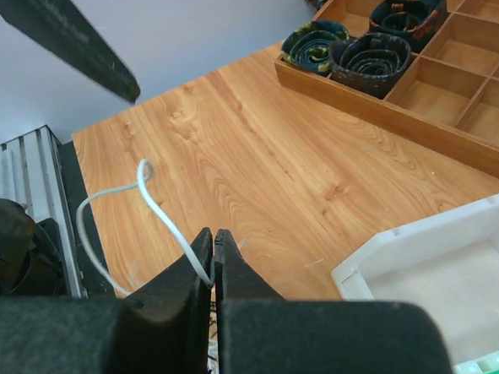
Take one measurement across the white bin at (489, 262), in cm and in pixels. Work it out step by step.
Actual size ≈ 12.3 cm
Edge pixels: (445, 213), (497, 369)
Apparent size = √((497 - 445)² + (369 - 213)²) = 164 px
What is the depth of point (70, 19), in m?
0.106
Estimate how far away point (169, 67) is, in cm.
63.8
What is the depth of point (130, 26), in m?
0.564
